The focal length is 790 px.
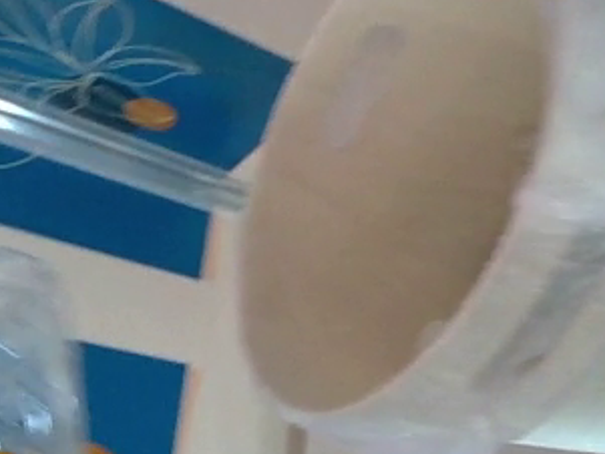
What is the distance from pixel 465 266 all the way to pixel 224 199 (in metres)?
0.58

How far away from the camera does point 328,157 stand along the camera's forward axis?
50.6cm

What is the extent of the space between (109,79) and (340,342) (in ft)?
1.80

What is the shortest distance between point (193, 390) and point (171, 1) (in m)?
0.45

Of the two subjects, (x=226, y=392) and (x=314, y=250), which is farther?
(x=226, y=392)

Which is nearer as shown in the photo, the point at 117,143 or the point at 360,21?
the point at 360,21

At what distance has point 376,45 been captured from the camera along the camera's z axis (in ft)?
1.58

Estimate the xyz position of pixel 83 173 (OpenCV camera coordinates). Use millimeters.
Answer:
(-261, -65, 993)

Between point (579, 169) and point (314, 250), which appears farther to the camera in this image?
point (314, 250)

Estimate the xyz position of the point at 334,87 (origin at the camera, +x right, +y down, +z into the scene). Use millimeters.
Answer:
(21, -87, 495)

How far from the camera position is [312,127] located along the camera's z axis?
50.0 cm

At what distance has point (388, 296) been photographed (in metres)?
0.51

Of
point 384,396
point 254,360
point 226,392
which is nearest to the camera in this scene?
point 384,396

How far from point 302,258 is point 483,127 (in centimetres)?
15.2

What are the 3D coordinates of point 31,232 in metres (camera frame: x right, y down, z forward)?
(-0.302, 0.005, 0.933)

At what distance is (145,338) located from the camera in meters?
0.96

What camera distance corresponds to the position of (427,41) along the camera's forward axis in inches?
18.91

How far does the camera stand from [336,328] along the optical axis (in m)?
0.47

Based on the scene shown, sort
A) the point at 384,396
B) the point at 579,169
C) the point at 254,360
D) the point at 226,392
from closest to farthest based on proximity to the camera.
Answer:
1. the point at 579,169
2. the point at 384,396
3. the point at 254,360
4. the point at 226,392

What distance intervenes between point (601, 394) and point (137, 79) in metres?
0.69

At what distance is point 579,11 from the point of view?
0.864 feet

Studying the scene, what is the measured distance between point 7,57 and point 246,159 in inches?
11.75

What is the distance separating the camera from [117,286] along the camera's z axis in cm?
96.3
